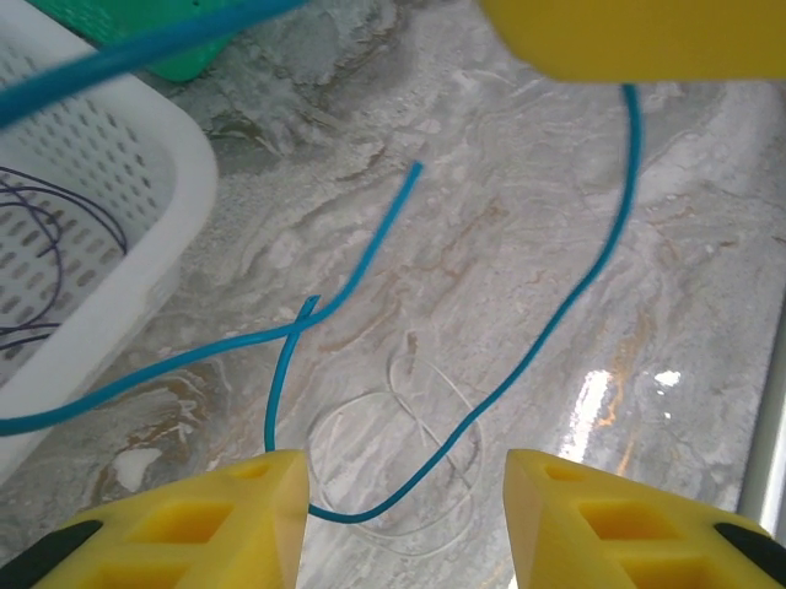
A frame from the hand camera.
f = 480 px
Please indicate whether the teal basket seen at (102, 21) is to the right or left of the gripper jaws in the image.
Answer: left
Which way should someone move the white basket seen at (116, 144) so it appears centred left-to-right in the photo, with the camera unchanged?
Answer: right
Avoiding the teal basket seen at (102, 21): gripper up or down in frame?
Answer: down
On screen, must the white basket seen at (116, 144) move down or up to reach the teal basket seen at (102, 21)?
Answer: up
